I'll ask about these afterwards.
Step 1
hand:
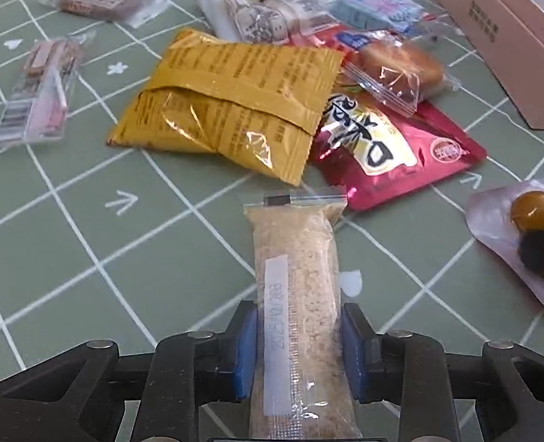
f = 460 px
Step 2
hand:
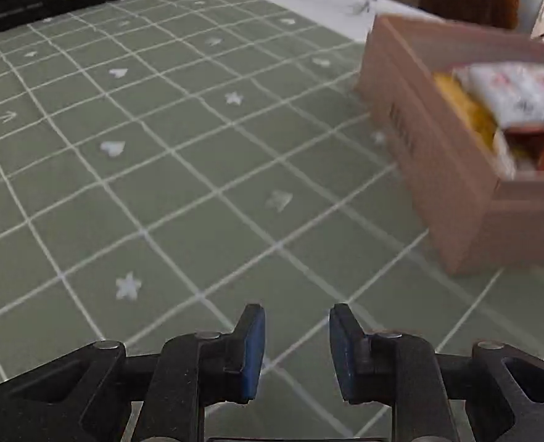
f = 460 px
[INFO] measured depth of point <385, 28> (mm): 300
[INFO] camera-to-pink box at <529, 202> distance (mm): 198
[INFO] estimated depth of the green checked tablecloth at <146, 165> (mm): 275
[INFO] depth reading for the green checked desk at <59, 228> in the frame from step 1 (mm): 195
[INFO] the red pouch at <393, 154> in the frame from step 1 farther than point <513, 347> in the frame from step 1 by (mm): 126
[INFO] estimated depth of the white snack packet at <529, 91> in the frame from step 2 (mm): 269
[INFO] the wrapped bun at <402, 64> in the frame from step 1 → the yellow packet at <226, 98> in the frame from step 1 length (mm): 106
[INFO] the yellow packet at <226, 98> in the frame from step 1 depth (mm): 211
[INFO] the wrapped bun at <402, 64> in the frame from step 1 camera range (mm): 244
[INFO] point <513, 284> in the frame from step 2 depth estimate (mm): 230
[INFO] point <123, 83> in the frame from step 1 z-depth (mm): 260
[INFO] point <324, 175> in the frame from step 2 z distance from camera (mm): 283
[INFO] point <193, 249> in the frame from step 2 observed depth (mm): 234
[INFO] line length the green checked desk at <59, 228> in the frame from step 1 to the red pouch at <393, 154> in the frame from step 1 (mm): 160
